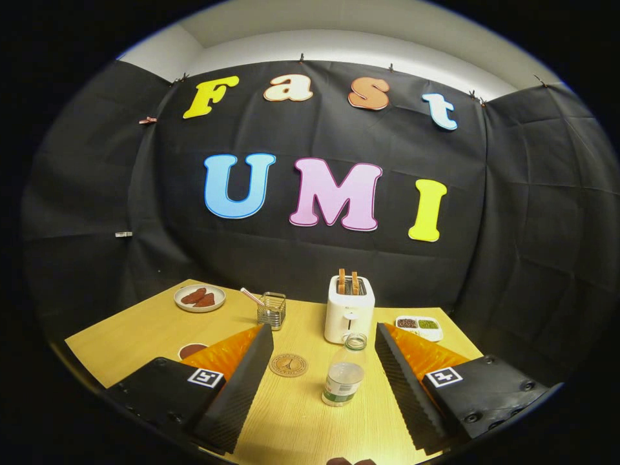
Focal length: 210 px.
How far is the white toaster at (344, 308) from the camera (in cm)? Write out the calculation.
Actual span ≈ 11.3 cm
Edge pixels: (327, 307), (373, 312)
Span in the image = √((373 - 327)² + (312 - 307)²) = 46 px
Distance from the camera = focal length · actual span / span in the image = 210 · 11.3 / 46 = 51.6 cm
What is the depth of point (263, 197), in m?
0.791
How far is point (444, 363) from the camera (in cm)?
7.9
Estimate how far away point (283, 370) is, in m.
0.377
